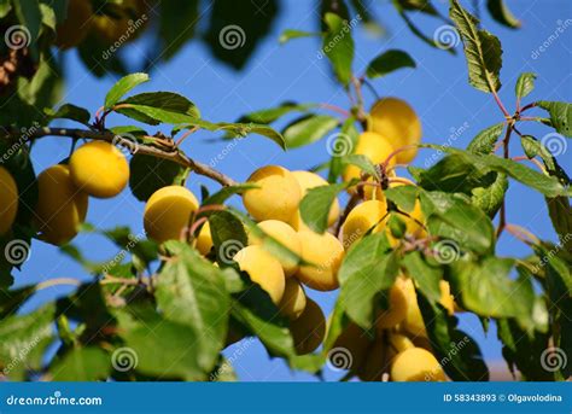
Query: Any idea how wide the green leaf located at (196, 299) is (meters)? Number only.
Result: 0.026
